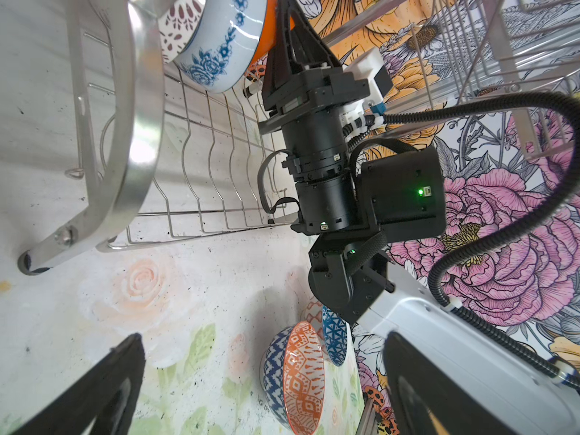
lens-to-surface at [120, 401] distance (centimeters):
8
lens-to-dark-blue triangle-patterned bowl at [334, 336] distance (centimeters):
48
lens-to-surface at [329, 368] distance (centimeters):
52
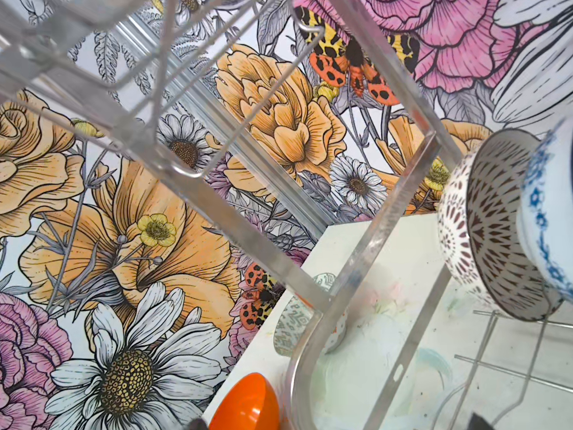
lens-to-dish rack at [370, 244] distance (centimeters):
21
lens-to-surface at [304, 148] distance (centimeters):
60
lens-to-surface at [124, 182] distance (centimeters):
63
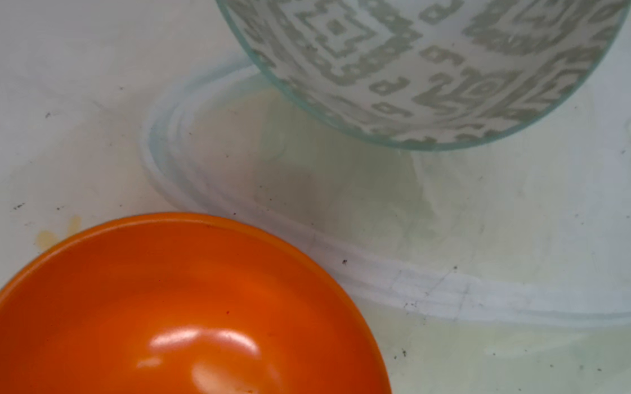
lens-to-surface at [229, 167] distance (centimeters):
16
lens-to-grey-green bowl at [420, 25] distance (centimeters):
15
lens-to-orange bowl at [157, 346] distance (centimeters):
13
